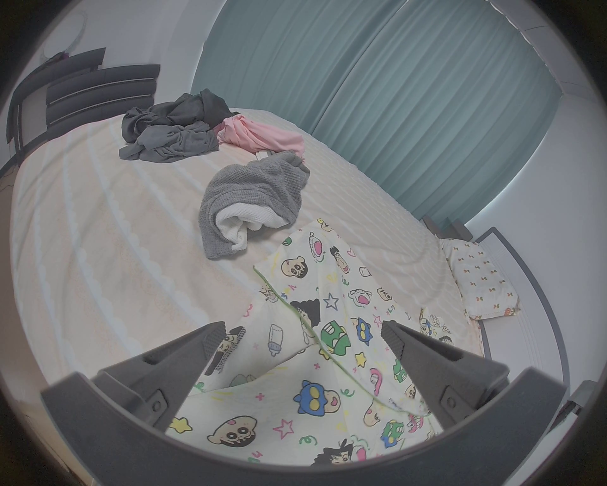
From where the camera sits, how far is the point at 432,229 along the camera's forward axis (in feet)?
3.971

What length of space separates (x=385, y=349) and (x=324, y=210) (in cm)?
35.0

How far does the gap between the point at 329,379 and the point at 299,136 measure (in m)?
0.566

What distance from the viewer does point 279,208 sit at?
0.267m

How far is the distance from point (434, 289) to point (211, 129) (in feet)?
2.888

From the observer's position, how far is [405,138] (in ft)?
3.384

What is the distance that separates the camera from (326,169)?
67.7 cm

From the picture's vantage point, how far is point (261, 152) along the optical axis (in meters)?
0.441

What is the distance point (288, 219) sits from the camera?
11.71 inches

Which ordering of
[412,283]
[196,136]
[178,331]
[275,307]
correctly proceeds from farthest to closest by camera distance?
[412,283], [196,136], [275,307], [178,331]

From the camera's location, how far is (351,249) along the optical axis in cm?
36.3

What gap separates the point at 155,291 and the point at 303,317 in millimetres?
188

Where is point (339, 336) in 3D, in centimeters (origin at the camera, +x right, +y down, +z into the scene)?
(5.3, 13.5, 21.2)

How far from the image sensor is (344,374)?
182mm

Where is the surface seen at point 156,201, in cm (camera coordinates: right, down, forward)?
(-23.9, -6.7, 21.0)

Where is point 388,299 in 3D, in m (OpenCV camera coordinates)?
(0.190, 0.125, 0.323)

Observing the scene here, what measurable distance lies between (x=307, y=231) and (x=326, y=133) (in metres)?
1.296

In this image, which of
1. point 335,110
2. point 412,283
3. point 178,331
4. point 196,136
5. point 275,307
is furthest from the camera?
point 335,110

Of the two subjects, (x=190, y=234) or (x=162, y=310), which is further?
(x=190, y=234)

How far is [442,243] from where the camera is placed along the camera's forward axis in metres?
0.954

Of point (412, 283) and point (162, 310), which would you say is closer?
point (162, 310)

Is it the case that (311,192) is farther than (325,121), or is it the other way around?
(325,121)

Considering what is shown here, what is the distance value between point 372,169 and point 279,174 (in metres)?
1.308
